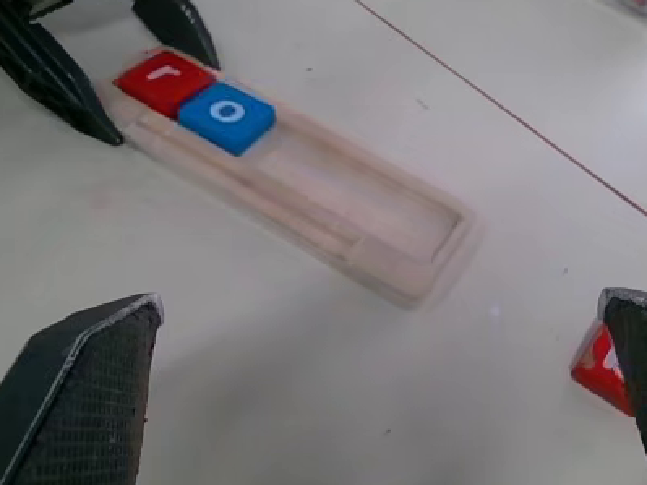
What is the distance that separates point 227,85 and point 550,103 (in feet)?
0.529

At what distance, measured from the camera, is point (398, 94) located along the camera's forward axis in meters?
0.309

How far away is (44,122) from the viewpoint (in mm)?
261

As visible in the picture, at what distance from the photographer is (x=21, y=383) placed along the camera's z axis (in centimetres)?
6.7

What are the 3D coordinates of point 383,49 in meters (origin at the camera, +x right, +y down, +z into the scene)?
(0.031, -0.098, 0.334)

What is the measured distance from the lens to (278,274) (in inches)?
9.01

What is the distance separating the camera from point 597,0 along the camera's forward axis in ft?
1.379

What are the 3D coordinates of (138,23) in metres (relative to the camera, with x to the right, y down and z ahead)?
(-0.088, -0.104, 0.309)

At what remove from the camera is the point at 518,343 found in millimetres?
222

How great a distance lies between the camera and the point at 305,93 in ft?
0.975

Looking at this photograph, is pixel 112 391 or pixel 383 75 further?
pixel 383 75

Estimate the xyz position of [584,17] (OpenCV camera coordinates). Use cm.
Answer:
(16.1, -13.9, 40.2)

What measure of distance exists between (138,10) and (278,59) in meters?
0.067

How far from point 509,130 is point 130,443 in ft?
0.851

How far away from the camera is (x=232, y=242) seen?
23.6 centimetres

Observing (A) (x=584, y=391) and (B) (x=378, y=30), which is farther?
(B) (x=378, y=30)

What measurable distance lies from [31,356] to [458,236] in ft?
0.663

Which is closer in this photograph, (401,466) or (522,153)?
(401,466)

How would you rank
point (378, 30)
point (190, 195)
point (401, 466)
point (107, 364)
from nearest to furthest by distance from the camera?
point (107, 364) → point (401, 466) → point (190, 195) → point (378, 30)

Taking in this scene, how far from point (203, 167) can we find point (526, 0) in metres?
0.256

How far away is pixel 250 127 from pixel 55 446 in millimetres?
215

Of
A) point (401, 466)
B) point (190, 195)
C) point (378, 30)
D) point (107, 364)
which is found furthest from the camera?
point (378, 30)

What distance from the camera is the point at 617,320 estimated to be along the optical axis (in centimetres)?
9.9
